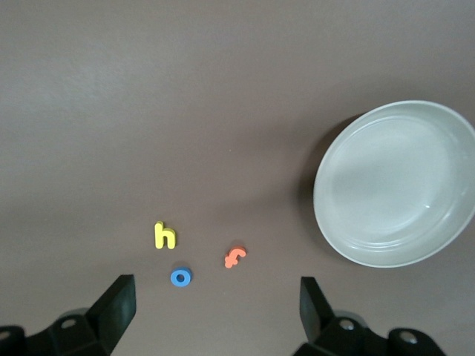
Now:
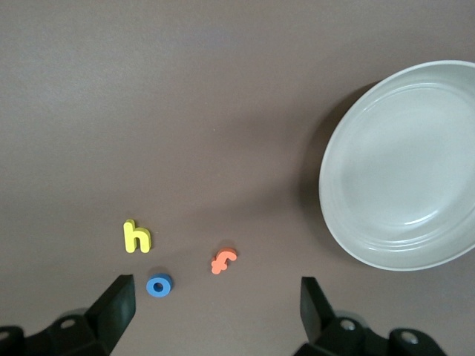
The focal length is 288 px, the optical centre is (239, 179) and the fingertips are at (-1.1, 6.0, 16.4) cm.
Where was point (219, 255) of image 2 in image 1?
[231, 252]
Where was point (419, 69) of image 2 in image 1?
[395, 106]
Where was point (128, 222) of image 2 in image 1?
[158, 223]
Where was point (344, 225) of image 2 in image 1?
[334, 228]
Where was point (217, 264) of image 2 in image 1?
[229, 259]
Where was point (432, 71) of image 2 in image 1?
[404, 108]
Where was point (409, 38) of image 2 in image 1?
[387, 81]
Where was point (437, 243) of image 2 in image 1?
[412, 245]
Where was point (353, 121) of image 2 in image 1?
[342, 143]
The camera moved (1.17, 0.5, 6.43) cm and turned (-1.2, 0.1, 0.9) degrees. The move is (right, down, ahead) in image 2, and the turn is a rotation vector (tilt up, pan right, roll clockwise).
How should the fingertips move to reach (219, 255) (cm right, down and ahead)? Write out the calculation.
Match in image 1: (231, 252)
Lens distortion: small
Without the rotation = (231, 252) rotated by (1.2, -0.1, -0.9) degrees = (232, 246)
Shift in x = 232 − 219 = 13 px
Pixels from centre = 232 − 239 = -7 px
Depth = (focal length × move right − pixels from centre × move ahead) / shift = (288 × 1.17 − (-7) × 6.43) / 13 = (336.96 − (-45.01)) / 13 = 381.97 / 13 = 29.4 cm
Right of the camera = (x − centre x) × depth / focal length = (219 − 239) × 29.4 / 288 = -2.0 cm
Down from the camera = (y − centre y) × depth / focal length = (255 − 179) × 29.4 / 288 = 7.8 cm
Offset = (right, down, depth) − fingertips = (-2.0, 7.8, 29.4) − (-1.1, 6.0, 16.4) = (-0.9, 1.8, 13.0) cm
Between the fingers? no
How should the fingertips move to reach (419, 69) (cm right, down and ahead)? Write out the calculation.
Match in image 1: (395, 106)
Lens distortion: small
Without the rotation = (395, 106) rotated by (1.2, -0.1, -0.9) degrees = (394, 97)
Shift in y = 97 − 69 = 28 px
Pixels from centre = 97 − 179 = -82 px
Depth = (focal length × move down − pixels from centre × move ahead) / shift = (288 × 0.5 − (-82) × 6.43) / 28 = (144 − (-527.26)) / 28 = 671.26 / 28 = 24.0 cm
Right of the camera ≈ 15.2 cm
Down from the camera ≈ -9.3 cm
Offset = (right, down, depth) − fingertips = (15.2, -9.3, 24.0) − (-1.1, 6.0, 16.4) = (16.3, -15.3, 7.6) cm
Between the fingers? no
